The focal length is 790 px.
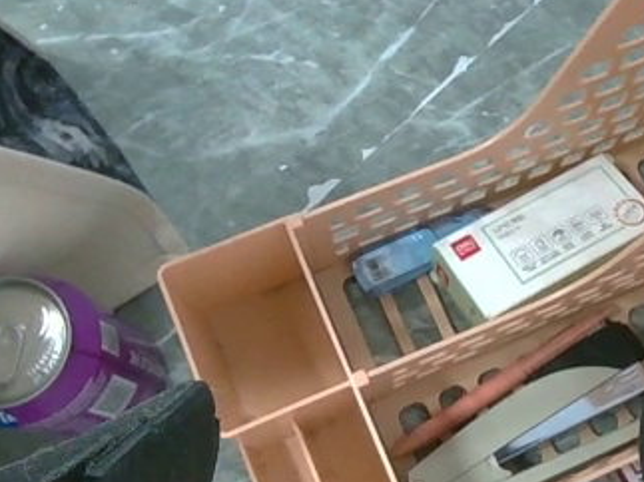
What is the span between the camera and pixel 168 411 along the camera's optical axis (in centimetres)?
12.7

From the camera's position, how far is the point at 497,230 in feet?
1.337

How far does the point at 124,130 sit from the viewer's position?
494 millimetres

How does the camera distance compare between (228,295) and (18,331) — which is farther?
(228,295)

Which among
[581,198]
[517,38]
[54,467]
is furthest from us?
[517,38]

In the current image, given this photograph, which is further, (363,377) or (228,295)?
(228,295)

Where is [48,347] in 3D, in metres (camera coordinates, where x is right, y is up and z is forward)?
(-0.109, -0.044, 0.336)

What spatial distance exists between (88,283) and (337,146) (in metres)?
0.159

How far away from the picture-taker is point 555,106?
0.354 meters

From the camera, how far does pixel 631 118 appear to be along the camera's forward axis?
40.7cm

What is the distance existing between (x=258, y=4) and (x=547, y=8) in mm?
182

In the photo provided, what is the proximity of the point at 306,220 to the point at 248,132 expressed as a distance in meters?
0.133

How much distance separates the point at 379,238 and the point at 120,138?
16.9cm

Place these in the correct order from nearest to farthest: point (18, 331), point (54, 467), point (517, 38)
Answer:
point (54, 467)
point (18, 331)
point (517, 38)

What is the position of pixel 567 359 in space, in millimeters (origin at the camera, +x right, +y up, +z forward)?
(129, -62, 397)

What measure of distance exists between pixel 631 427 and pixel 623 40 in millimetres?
189

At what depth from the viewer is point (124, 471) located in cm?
10.9

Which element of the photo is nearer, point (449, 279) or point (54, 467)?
point (54, 467)

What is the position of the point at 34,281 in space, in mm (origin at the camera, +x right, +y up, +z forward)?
(-116, -18, 344)

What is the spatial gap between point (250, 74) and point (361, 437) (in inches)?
9.07

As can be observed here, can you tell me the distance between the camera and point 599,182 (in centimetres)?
41.2

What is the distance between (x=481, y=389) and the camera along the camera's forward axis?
16.07 inches

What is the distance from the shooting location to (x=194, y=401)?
5.46 inches
